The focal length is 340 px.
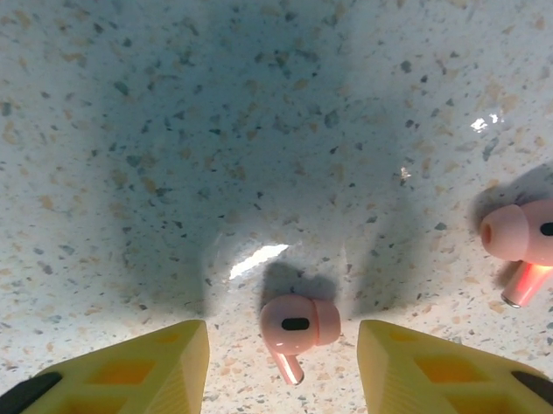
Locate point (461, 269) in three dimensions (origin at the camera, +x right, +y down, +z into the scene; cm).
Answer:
(5.0, 1.7, 9.2)

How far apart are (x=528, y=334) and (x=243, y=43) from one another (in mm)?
115

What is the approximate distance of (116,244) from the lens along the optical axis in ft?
0.291

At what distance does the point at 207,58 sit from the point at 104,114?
0.026 m

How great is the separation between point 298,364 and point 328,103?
7.4cm

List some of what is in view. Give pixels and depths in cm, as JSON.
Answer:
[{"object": "salmon-pink earbud", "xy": [298, 324], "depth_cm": 8.6}]

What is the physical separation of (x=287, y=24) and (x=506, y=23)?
0.139 ft

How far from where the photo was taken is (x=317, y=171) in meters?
0.079

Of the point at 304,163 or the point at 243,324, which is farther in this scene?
the point at 243,324

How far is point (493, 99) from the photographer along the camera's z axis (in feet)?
0.236

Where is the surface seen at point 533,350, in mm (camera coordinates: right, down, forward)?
(81, 45, 106)

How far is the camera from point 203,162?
0.079m

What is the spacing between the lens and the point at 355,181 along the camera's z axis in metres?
0.081

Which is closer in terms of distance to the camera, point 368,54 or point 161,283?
point 368,54

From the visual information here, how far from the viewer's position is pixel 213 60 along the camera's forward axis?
0.069 metres

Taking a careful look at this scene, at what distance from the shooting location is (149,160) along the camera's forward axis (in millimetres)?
78

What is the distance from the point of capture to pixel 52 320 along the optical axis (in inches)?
3.97
